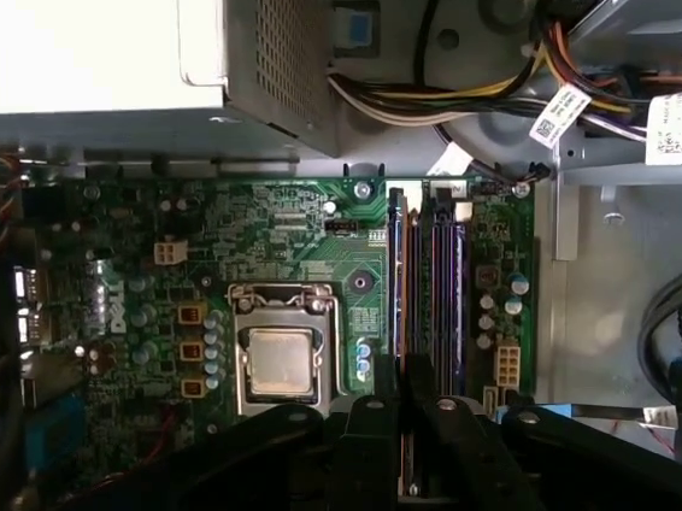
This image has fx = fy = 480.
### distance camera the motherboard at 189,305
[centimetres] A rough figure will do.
Its depth is about 23 cm.

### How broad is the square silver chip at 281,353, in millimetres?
Around 32 mm across.

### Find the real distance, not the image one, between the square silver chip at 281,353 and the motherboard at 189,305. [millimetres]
50 mm

